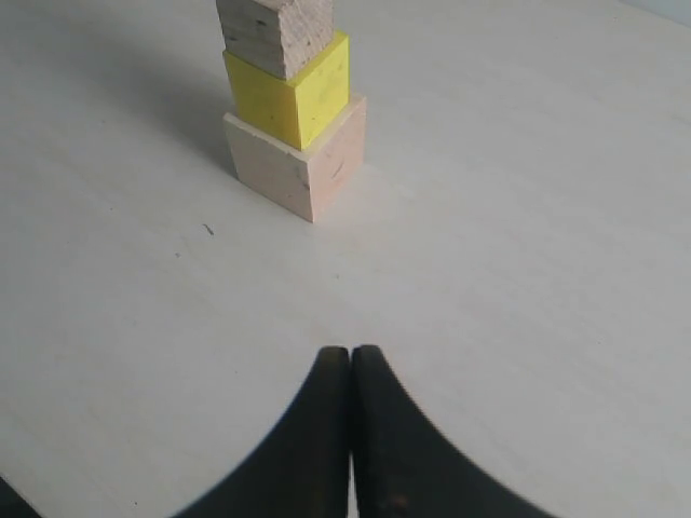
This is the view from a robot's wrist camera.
I'd like the distance from the camera to the point at (280,114). Roughly is fine.
I'd estimate 36 cm.
what depth is the column at (294,130) at
Roughly is fine.
It's 36 cm away.
Distance of the point at (166,206) relative to the point at (280,114)? Roughly is fine.
Approximately 15 cm.
Estimate depth: the point at (449,130). Roughly is fine.
Estimated at 50 cm.
So is the point at (218,234) further from the camera than 60 cm, would you say? (Y/N)
N.
